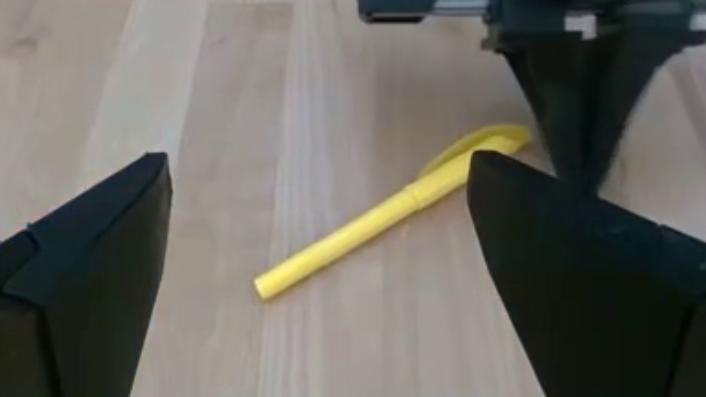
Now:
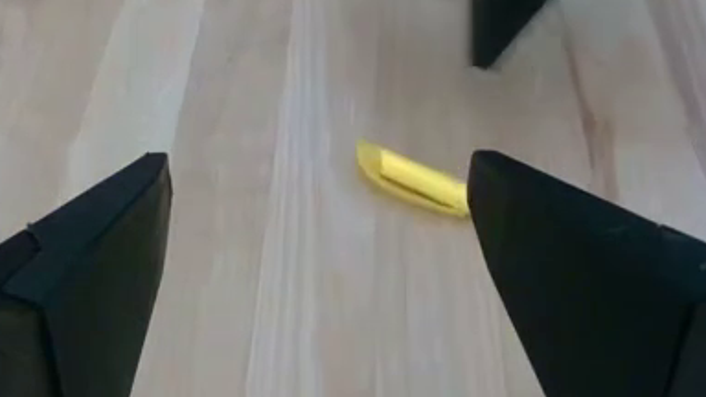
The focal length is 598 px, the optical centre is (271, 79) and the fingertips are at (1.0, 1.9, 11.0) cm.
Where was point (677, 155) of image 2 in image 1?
[696, 192]
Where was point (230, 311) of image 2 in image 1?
[234, 366]
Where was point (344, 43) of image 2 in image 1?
[343, 83]
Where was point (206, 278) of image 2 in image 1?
[208, 332]
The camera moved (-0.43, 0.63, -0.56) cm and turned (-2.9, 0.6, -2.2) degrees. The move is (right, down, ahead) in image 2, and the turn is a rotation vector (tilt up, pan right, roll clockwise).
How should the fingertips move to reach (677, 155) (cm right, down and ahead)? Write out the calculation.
In image 1: (696, 192)
Lens distortion: small, but the parallax is too slight for a reliable depth
Depth by eye: about 26.2 cm
Right of the camera: about 18.0 cm
Down from the camera: about 3.4 cm
From the fingertips = (right, down, depth) - fingertips = (18.0, 3.4, 26.2) - (1.0, 1.9, 11.0) = (17.0, 1.5, 15.2) cm
If I closed now, would that point be between the fingertips? no
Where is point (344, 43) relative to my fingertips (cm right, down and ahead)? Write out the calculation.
In image 1: (343, 83)
Lens distortion: small
With the camera's turn undone = (343, 83) rotated by (2.9, -0.6, 2.2) degrees = (337, 55)
Parallax in y = 55 - 43 = 12 px
Pixels from centre = 55 - 79 = -24 px
Depth = (focal length * move down - pixels from centre * move ahead) / parallax = (598 * 0.63 - (-24) * (-0.56)) / 12 = (376.74 - 13.44) / 12 = 363.3 / 12 = 30.3 cm
Right of the camera = (x - centre x) * depth / focal length = (344 - 271) * 30.3 / 598 = 3.7 cm
Down from the camera = (y - centre y) * depth / focal length = (43 - 79) * 30.3 / 598 = -1.8 cm
From the fingertips = (right, down, depth) - fingertips = (3.7, -1.8, 30.3) - (1.0, 1.9, 11.0) = (2.7, -3.7, 19.3) cm
If I closed now, would that point be between the fingertips? no
